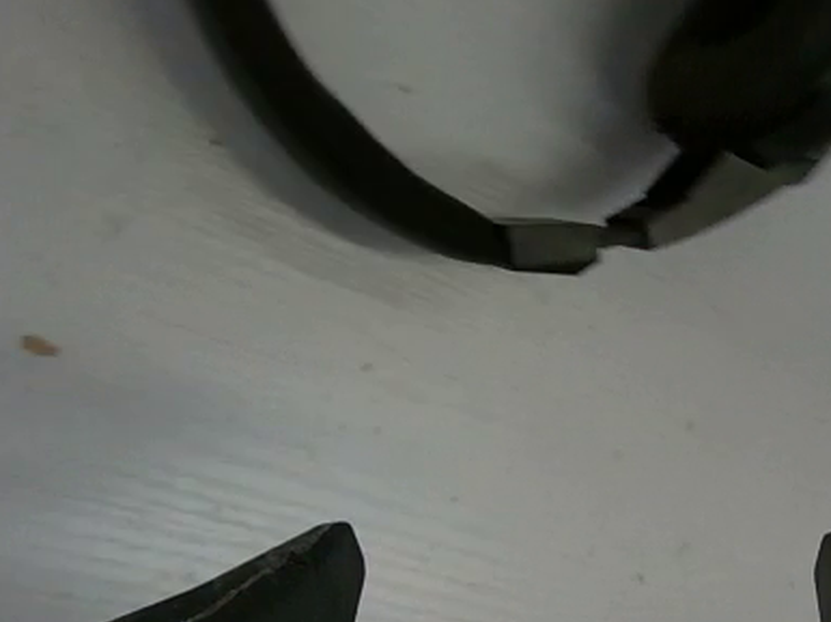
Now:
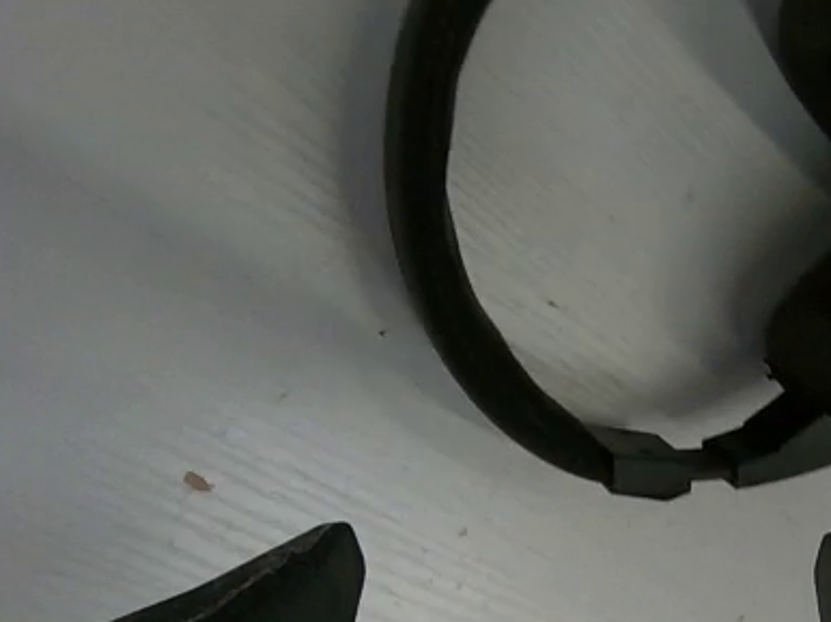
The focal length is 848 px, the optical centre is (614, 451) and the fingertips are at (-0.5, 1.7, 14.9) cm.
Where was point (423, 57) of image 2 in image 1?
out of view
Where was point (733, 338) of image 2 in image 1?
[614, 108]
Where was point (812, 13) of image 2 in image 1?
out of view
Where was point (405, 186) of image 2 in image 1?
out of view
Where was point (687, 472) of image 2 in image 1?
[592, 242]
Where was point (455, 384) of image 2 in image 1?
[331, 198]
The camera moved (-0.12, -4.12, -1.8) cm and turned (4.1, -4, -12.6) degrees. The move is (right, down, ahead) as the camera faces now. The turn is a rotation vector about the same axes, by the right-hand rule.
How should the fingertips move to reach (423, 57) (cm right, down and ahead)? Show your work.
Same point in image 1: out of view, so can't triangulate
Depth by eye ~ 18.3 cm
Right of the camera = (x - centre x) * depth / focal length = (423 - 614) * 18.3 / 848 = -4.1 cm
Down from the camera = (y - centre y) * depth / focal length = (57 - 451) * 18.3 / 848 = -8.5 cm
Offset = (right, down, depth) - fingertips = (-4.1, -8.5, 18.3) - (-0.5, 1.7, 14.9) = (-3.6, -10.2, 3.4) cm
Between the fingers? no
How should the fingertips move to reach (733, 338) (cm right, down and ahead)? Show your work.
Same point in image 1: (614, 108)
Lens distortion: small
Corrected for the turn = (614, 108) rotated by (-4.1, 4, 12.6) degrees = (739, 189)
Disparity in y = 189 - 338 = -149 px
Pixels from centre = 189 - 451 = -262 px
Depth = (focal length * move down - pixels from centre * move ahead) / disparity = (848 * (-4.12) - (-262) * (-1.8)) / (-149) = (-3493.76 - 471.6) / (-149) = -3965.36 / (-149) = 26.6 cm
Right of the camera = (x - centre x) * depth / focal length = (733 - 614) * 26.6 / 848 = 3.7 cm
Down from the camera = (y - centre y) * depth / focal length = (338 - 451) * 26.6 / 848 = -3.5 cm
Offset = (right, down, depth) - fingertips = (3.7, -3.5, 26.6) - (-0.5, 1.7, 14.9) = (4.2, -5.2, 11.7) cm
Between the fingers? no
